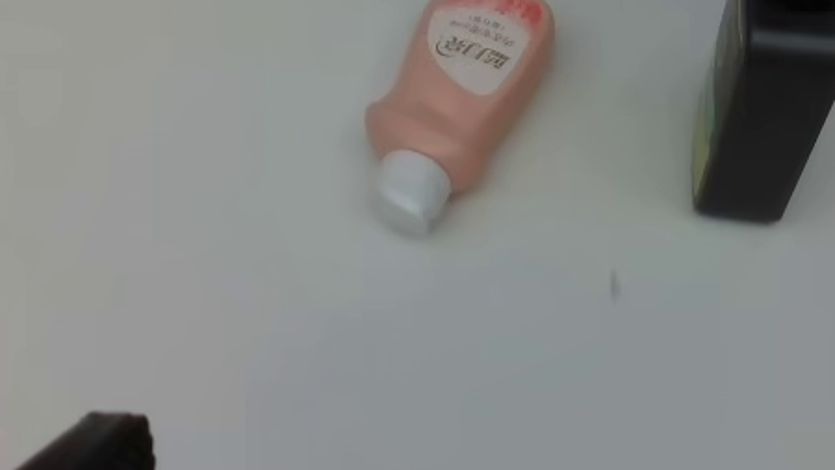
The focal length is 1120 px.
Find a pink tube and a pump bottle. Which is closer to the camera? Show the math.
Pink tube: pixel (461, 93), depth ≈ 42.7 cm
Pump bottle: pixel (776, 78), depth ≈ 35.6 cm
Depths: 35.6 < 42.7
Closer: pump bottle
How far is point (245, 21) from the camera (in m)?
0.485
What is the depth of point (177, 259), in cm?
41.7
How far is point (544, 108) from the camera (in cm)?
46.4
